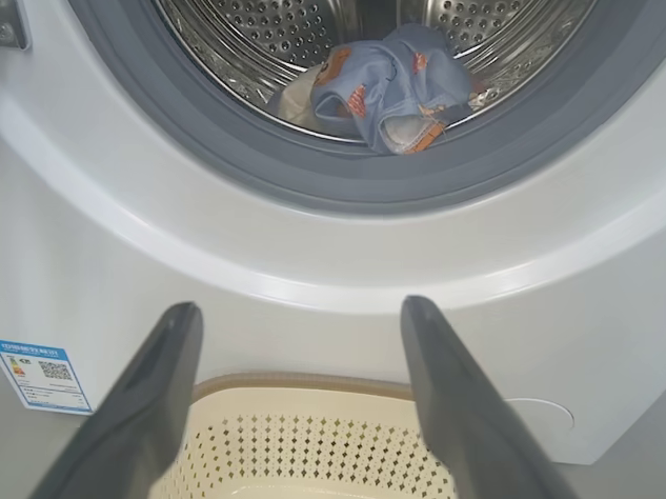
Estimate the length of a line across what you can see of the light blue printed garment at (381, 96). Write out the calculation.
Real size ≈ 11.3 cm
Edge pixels: (315, 119), (465, 69)
Size in the image = √((465 - 315)² + (119 - 69)²) = 158 px
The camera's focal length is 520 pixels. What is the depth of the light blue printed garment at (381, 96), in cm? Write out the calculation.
Distance from the camera = focal length × real size / size in the image = 520 × 11.3 / 158 = 37.2 cm
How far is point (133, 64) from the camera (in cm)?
27.4
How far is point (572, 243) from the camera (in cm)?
32.9
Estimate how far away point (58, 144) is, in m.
0.309
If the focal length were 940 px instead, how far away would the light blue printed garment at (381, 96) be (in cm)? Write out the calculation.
Distance from the camera = focal length × real size / size in the image = 940 × 11.3 / 158 = 67.2 cm
